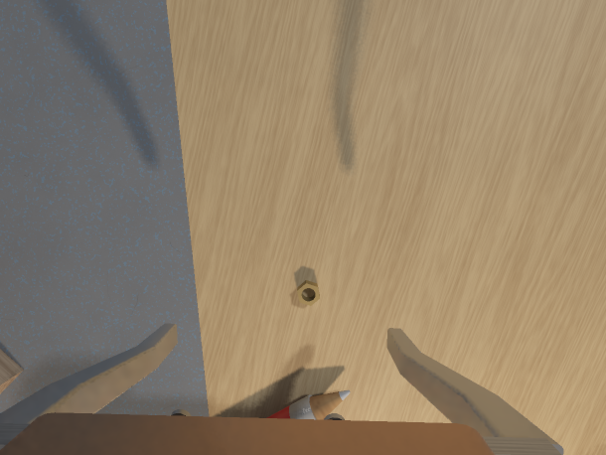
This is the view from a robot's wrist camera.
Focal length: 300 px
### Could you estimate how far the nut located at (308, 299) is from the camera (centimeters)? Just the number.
18.9

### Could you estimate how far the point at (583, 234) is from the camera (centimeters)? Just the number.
18.3

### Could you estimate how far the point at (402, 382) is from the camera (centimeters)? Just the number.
19.9

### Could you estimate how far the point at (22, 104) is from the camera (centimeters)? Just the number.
17.9

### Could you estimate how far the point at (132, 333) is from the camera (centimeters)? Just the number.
19.8

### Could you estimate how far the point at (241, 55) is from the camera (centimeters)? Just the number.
17.3

